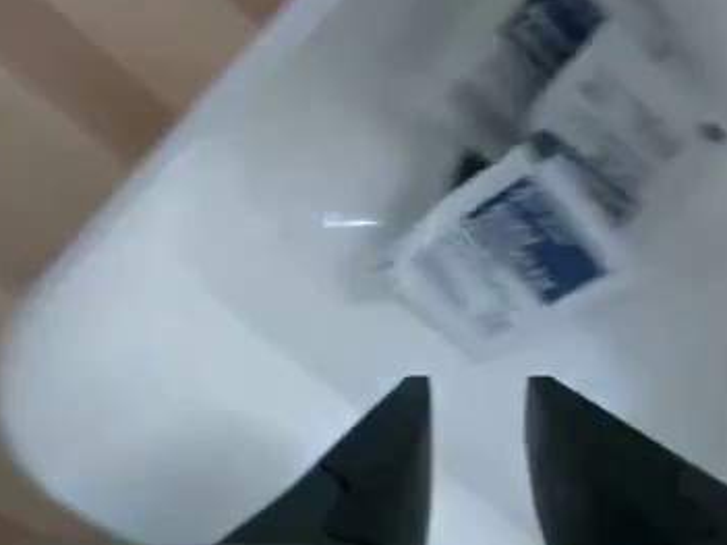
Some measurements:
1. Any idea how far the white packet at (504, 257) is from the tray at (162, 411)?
The distance is about 10.3 centimeters.
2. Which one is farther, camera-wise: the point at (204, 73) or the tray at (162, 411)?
I think the tray at (162, 411).
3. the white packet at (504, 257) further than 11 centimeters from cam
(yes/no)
yes
